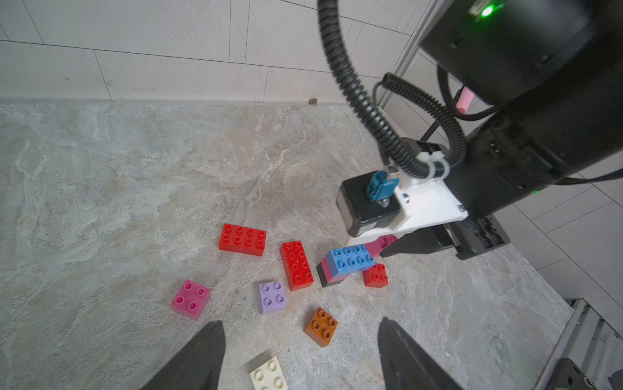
You point straight at the orange-brown brick @ (321, 328) after moving 2.3 cm to the right and 16.5 cm down.
The distance separating the blue brick @ (349, 260) from the fingertips is 20.7 cm.
Relative to the jaws, the side-to-side position of the pink brick @ (191, 298) is 12.6 cm to the left.
Along the gripper's pointing direction, the orange-brown brick @ (321, 328) lies ahead of the fingertips by 11.5 cm.
Projected onto the approach axis, the distance from the fingertips to the pink brick @ (191, 298) comes to 11.4 cm.
